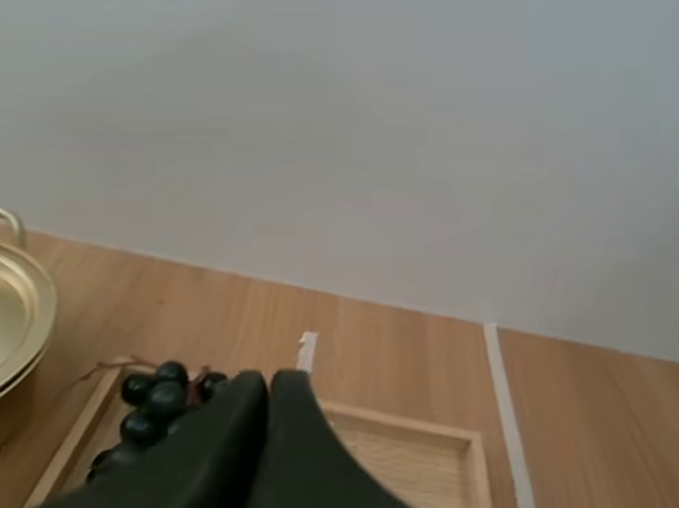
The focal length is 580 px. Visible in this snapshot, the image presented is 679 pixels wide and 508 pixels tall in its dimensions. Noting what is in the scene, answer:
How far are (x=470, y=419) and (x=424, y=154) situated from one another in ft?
0.69

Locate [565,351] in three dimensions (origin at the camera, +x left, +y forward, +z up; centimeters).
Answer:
(-20.8, 53.0, -9.0)

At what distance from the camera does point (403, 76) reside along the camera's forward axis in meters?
0.42

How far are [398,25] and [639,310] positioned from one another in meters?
0.34

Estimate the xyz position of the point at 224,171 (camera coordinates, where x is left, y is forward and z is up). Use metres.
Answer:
(0.096, 0.480, 0.070)

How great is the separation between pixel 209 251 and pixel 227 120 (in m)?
0.13

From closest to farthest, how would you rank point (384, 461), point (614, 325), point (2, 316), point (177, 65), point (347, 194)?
point (2, 316) → point (384, 461) → point (177, 65) → point (347, 194) → point (614, 325)

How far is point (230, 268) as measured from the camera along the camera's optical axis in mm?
537

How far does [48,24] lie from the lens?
0.42 meters

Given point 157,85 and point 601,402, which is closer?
point 157,85

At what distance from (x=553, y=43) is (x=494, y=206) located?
13.5 cm

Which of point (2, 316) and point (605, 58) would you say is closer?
point (2, 316)

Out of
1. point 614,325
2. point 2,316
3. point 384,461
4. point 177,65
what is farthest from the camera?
point 614,325

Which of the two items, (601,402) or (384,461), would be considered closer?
(384,461)

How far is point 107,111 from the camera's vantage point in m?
0.46

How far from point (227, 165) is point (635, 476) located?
396 millimetres

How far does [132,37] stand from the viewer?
1.388 ft

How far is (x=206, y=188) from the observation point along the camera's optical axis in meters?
0.49

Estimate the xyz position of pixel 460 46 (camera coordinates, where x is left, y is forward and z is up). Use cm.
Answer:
(-8.6, 40.5, 14.8)

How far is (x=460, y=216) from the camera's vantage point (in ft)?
1.59

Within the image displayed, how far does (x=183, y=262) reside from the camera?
21.06 inches

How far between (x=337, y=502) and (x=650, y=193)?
0.47 m

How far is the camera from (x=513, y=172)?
0.46 metres
